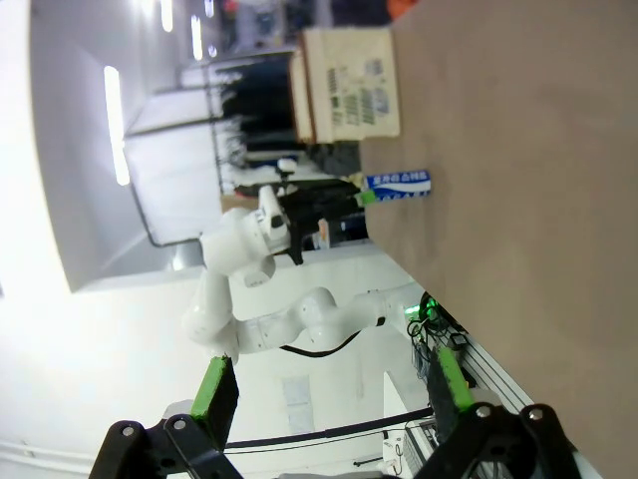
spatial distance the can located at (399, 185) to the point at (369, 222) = 1.8 ft
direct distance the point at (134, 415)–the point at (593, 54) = 8.2 ft
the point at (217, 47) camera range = 7.8 ft
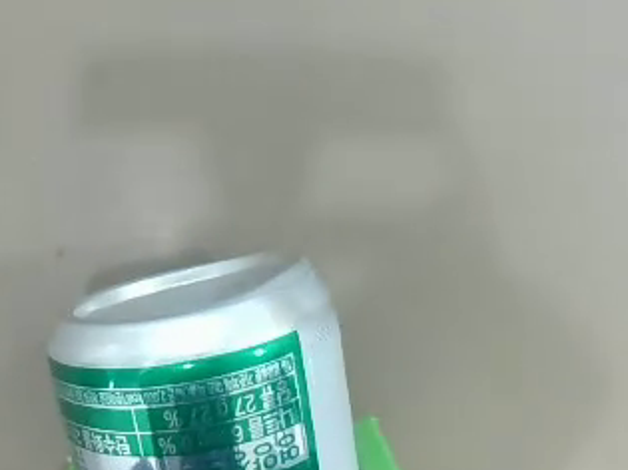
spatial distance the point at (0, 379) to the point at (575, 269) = 0.4 ft
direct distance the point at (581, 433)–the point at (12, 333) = 0.5 ft
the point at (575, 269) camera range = 0.6 ft
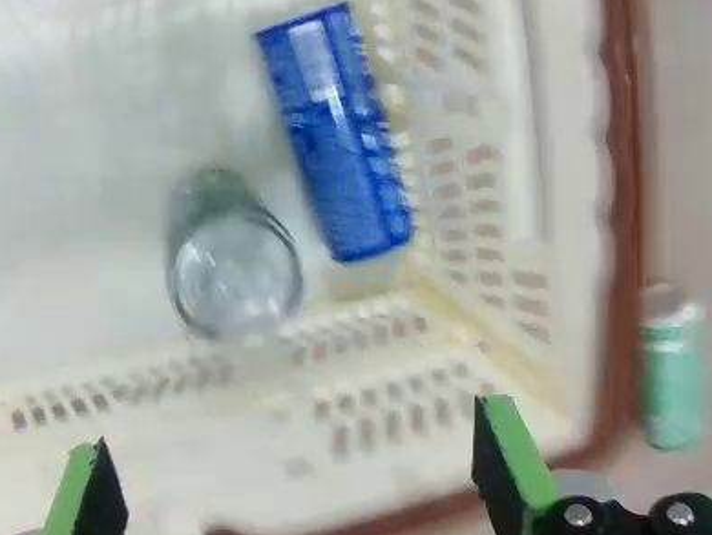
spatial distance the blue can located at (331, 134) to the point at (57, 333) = 0.6 ft
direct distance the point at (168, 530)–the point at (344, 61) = 0.7 ft
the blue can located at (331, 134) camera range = 1.0 ft
